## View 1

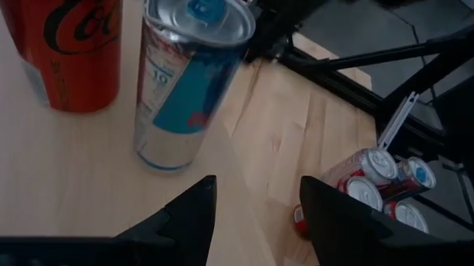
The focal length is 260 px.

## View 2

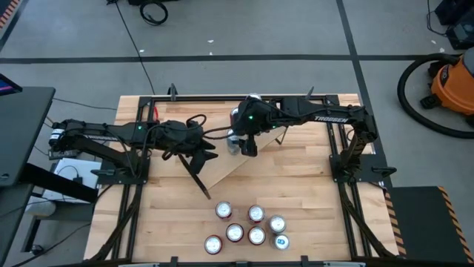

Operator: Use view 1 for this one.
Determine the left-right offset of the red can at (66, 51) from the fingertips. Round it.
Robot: 0.11 meters to the left
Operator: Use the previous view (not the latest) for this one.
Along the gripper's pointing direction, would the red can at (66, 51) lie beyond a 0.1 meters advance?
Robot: no
